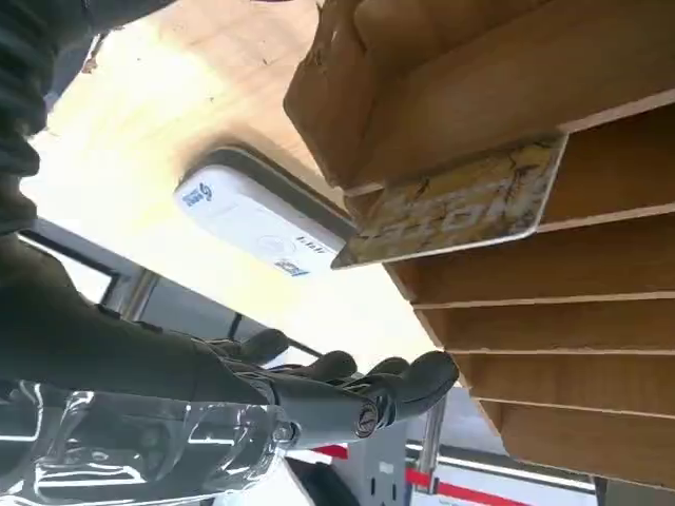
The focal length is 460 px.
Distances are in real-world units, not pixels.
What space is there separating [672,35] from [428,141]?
2.38 inches

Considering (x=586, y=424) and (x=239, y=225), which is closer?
(x=586, y=424)

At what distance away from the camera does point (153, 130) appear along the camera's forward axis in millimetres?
290

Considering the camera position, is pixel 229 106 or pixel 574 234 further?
pixel 229 106

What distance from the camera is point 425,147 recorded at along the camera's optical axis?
0.439ft

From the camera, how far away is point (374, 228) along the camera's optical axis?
12.1 centimetres

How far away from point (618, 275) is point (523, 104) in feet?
0.18

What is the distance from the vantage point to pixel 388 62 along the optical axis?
168 mm

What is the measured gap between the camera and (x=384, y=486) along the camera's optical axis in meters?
1.44

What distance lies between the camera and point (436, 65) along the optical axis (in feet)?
0.51

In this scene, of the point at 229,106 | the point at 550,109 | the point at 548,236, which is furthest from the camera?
the point at 229,106

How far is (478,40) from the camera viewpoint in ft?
0.48

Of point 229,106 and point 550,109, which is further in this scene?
point 229,106

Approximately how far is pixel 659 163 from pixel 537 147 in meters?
0.03

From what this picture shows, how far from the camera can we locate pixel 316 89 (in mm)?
147

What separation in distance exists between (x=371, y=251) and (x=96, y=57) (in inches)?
8.52

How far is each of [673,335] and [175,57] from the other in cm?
23.7

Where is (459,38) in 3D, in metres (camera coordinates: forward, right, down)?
(0.152, 0.041, -0.072)

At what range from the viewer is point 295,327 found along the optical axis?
1.962 ft

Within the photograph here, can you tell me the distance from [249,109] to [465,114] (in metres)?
0.15

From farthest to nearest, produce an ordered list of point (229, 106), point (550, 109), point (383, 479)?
point (383, 479), point (229, 106), point (550, 109)

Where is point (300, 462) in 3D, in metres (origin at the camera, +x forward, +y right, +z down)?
(1.477, -0.122, 0.683)

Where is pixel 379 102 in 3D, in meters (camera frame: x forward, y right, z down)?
(0.167, 0.015, -0.055)
